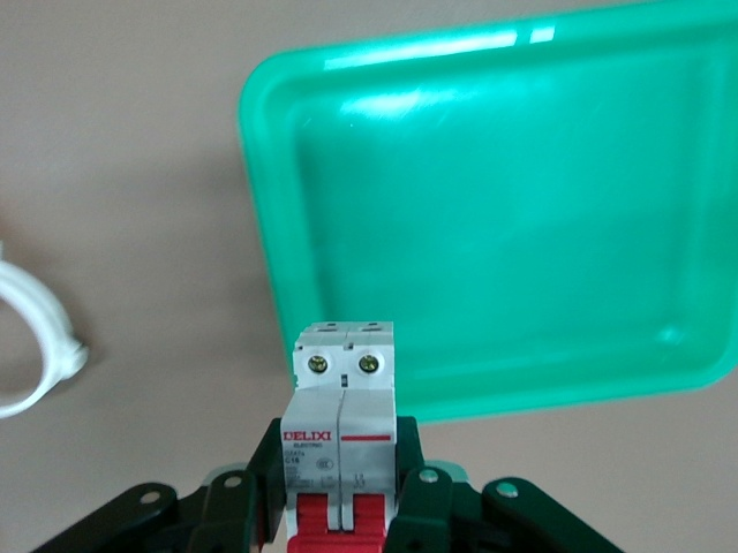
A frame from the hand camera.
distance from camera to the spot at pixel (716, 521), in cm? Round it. 41 cm
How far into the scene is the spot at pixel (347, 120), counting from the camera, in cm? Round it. 29 cm
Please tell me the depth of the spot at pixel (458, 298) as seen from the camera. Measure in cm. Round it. 33 cm
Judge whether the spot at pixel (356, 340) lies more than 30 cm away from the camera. nope
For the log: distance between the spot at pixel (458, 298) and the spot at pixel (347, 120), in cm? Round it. 15 cm
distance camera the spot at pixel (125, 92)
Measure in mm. 281 mm
